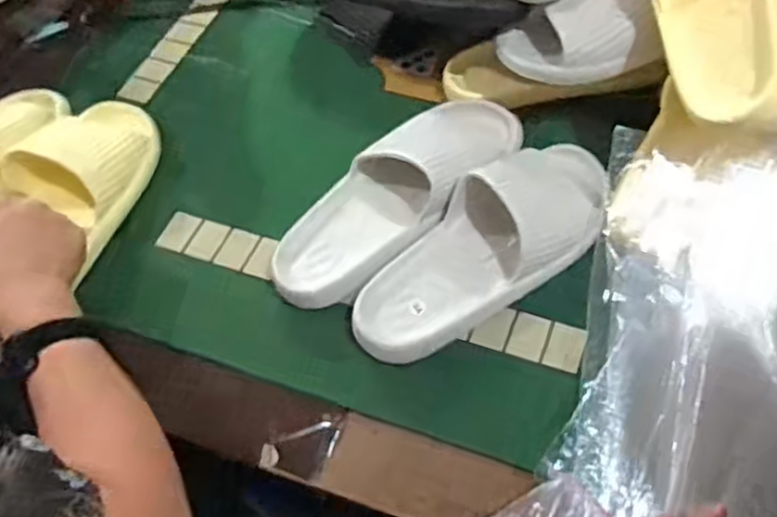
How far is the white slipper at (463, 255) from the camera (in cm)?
59.5
